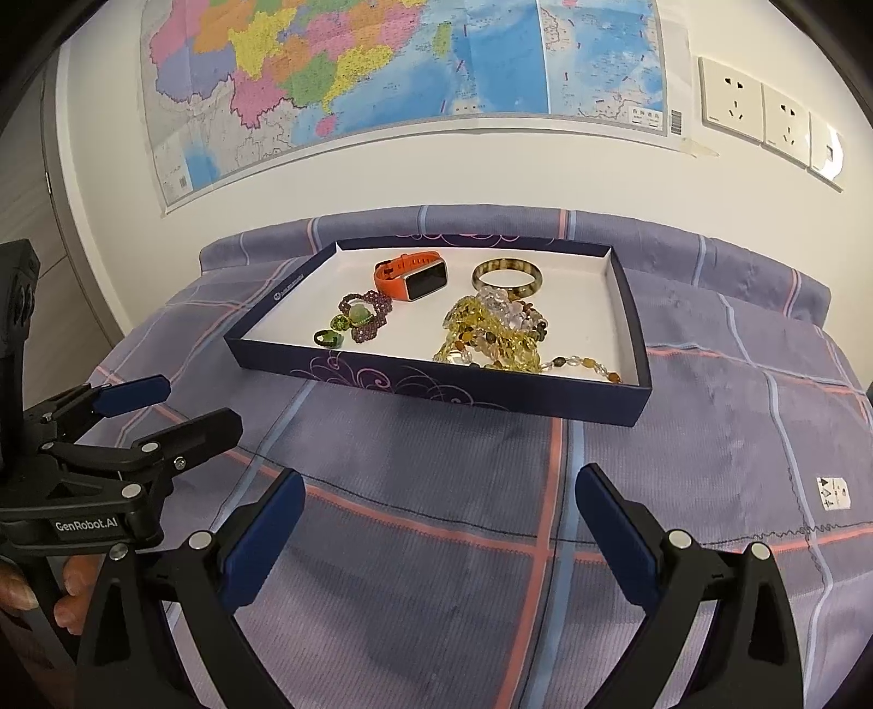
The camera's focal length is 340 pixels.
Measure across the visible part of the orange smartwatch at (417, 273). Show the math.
Physical span ≈ 6.3 cm
Edge pixels: (377, 289), (445, 263)
Apparent span = √((445 − 377)² + (289 − 263)²) = 73 px
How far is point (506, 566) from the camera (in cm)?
12.2
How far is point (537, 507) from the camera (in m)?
0.140
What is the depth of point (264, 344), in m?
0.213
